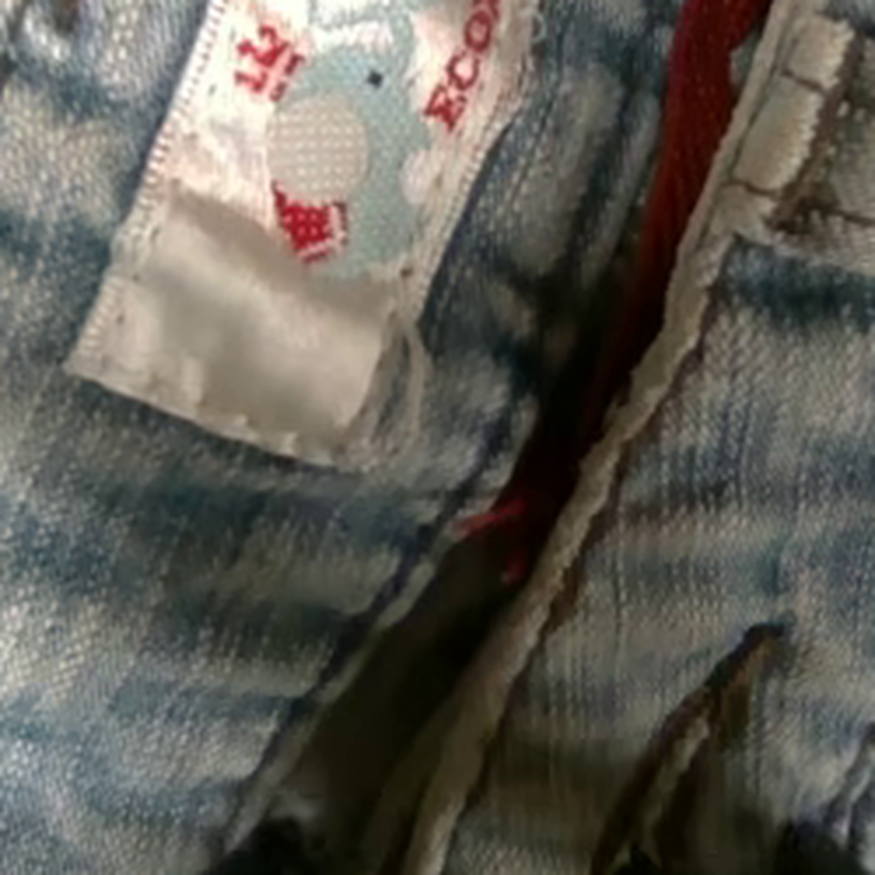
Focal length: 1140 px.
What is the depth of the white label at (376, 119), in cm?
6.7
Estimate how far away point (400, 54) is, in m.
0.068
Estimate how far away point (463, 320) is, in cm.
7.6
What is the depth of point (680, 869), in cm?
9.7
